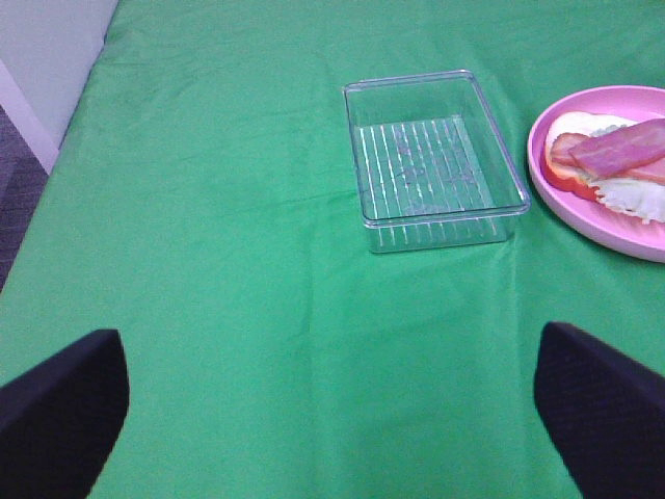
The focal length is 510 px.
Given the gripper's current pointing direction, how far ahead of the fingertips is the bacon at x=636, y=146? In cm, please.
33.0
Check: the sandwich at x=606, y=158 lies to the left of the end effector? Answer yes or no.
No
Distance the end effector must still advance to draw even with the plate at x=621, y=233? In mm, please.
294
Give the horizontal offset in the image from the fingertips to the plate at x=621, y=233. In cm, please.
right 24.6
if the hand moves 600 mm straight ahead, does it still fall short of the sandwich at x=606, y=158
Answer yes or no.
No
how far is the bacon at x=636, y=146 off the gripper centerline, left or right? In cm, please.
right 26.5
